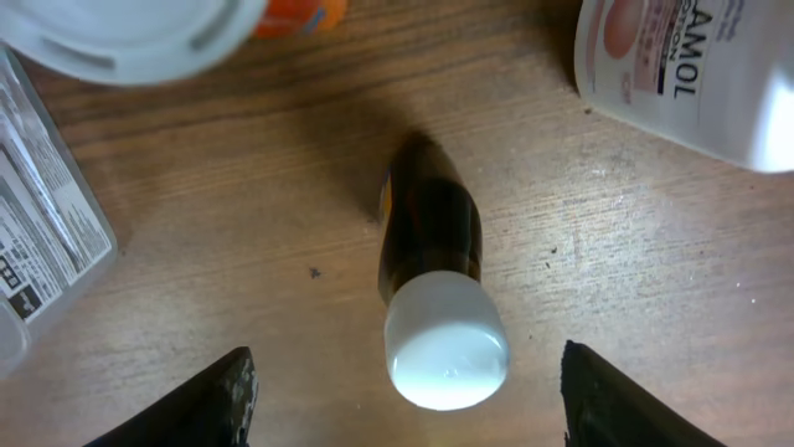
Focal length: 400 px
Q: To bring the white bottle @ (695,75) and the gripper together by moving only the white bottle @ (695,75), which way should it go in the camera view: right or left?
A: left
Q: After a horizontal flip of the image, would the white bottle @ (695,75) sit on the left side of the dark bottle @ (432,236)?
A: yes
